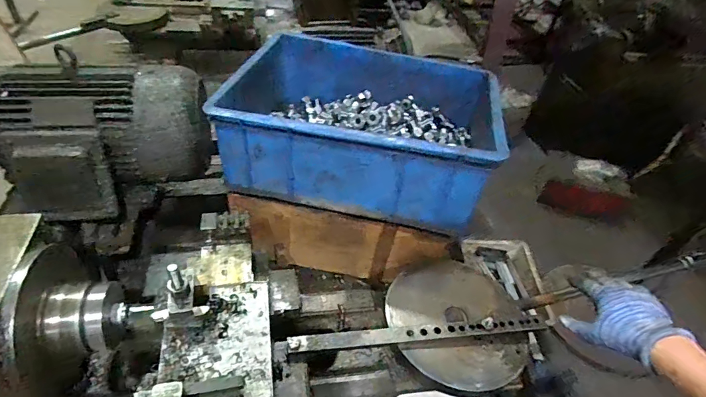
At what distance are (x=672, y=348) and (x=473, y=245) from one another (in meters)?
0.373

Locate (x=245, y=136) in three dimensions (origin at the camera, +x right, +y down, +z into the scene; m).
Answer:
(-0.150, -0.085, 0.561)

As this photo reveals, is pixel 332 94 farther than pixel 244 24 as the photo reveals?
No

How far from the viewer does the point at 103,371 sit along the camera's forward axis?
0.484m

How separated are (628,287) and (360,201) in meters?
0.362

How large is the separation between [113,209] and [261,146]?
250 mm

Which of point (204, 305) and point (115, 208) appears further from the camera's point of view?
point (115, 208)

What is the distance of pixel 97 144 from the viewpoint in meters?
0.559

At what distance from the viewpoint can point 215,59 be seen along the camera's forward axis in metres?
1.466

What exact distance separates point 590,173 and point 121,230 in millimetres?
2102

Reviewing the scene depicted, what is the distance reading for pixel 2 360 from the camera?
0.328 metres

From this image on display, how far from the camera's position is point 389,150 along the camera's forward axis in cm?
53.9

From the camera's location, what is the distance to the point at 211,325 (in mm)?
437

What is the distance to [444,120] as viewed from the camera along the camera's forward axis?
2.524 ft

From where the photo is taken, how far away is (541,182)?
236.9 centimetres

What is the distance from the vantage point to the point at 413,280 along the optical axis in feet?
1.909

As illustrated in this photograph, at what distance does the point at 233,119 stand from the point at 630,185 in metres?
2.037

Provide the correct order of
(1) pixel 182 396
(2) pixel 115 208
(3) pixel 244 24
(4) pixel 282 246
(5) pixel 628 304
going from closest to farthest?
(1) pixel 182 396, (5) pixel 628 304, (2) pixel 115 208, (4) pixel 282 246, (3) pixel 244 24

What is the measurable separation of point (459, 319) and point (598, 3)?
215.5 cm

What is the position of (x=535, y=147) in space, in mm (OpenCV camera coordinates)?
(1005, -281, 2311)

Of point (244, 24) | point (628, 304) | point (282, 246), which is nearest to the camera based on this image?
point (628, 304)

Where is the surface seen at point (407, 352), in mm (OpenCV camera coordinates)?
(66, 188, 494)

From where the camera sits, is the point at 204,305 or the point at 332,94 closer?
the point at 204,305
